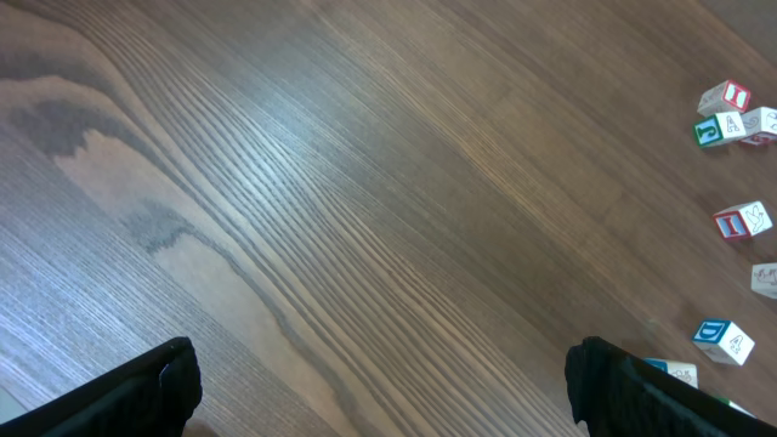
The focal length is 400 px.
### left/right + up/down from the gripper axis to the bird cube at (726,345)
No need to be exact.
Right by 32 cm, down by 20 cm

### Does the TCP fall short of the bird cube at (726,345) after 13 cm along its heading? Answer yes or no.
Yes

